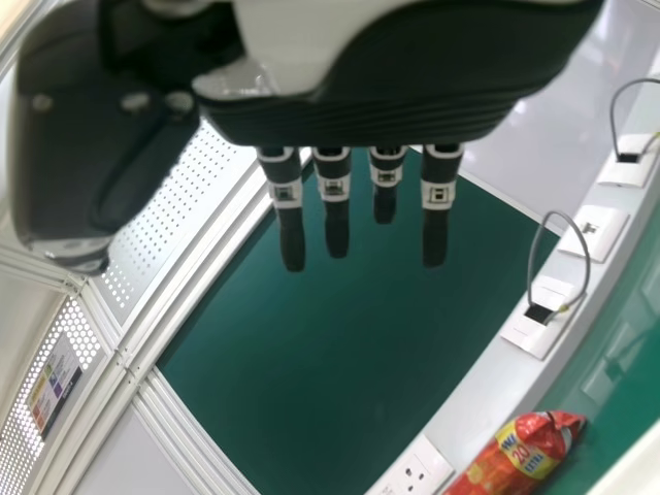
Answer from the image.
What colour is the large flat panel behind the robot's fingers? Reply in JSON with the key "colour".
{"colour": "dark green"}

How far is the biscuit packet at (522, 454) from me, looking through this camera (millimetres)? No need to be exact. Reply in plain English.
Its depth is about 200 mm.

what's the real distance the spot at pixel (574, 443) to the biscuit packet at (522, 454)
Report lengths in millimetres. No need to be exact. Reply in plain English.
Approximately 45 mm.

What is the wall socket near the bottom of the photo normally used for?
It is used to supply electricity to devices that are plugged into it.

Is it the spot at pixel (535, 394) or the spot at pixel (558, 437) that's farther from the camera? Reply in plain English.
It's the spot at pixel (535, 394).

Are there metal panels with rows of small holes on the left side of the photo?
Yes, there are perforated panels on the left side.

